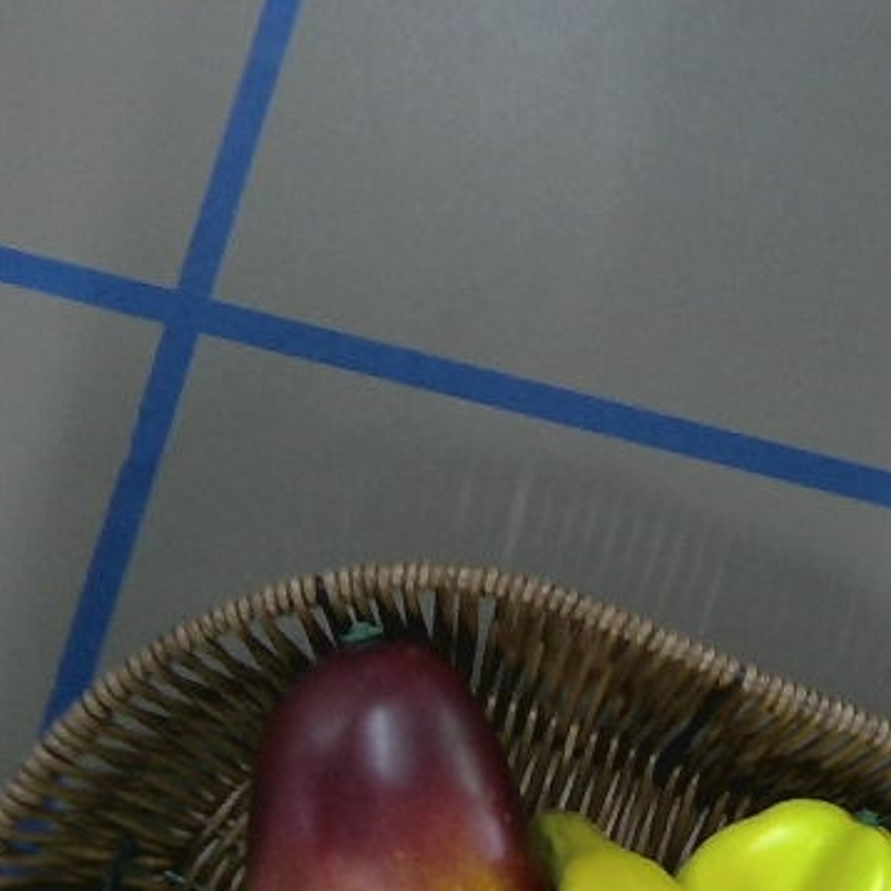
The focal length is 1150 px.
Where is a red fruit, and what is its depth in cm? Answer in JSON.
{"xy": [389, 857], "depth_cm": 25.0}
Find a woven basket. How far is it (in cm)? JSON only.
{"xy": [628, 723], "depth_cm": 29.8}
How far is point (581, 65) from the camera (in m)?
0.33
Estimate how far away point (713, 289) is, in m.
0.33
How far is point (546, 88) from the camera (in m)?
0.33
